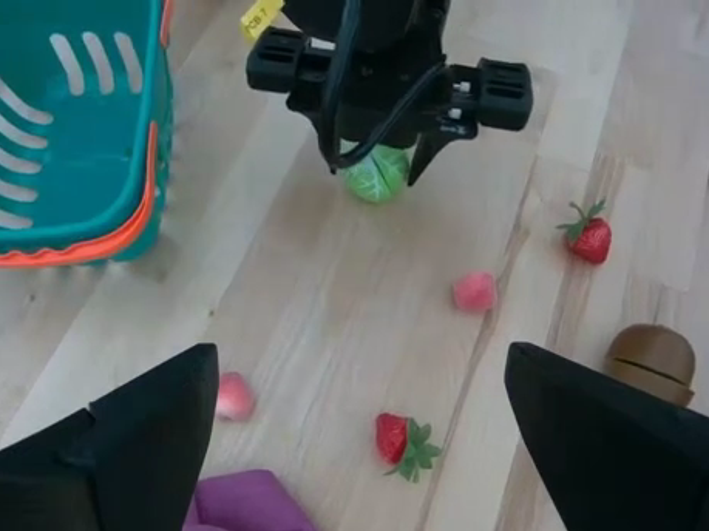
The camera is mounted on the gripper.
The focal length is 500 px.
Measure the sideways offset of the green ball from the jaws.
(A) left 3.1 centimeters
(B) right 3.1 centimeters
B
which direction should the robot hand go, and how much, to face the basket @ x=28, y=170 straight on
(A) left 25.4 centimeters, then up 0.2 centimeters
(B) right 25.4 centimeters, then up 0.2 centimeters
A
How far do I need to slide sideways to line up with the purple cloth @ x=247, y=519?
(A) left 5.6 centimeters
(B) right 5.6 centimeters
A
Self-check: in my camera frame, up or down to aim at the purple cloth @ x=247, y=519?
(A) up
(B) down
B
From the fingertips, how far forward (along the gripper axis) is the purple cloth @ x=247, y=519?
(A) 14.2 centimeters
(B) 7.7 centimeters
A
How far to the side of the end effector does the small red fruit @ x=587, y=232 lie?
(A) left 18.9 centimeters
(B) right 18.9 centimeters
B
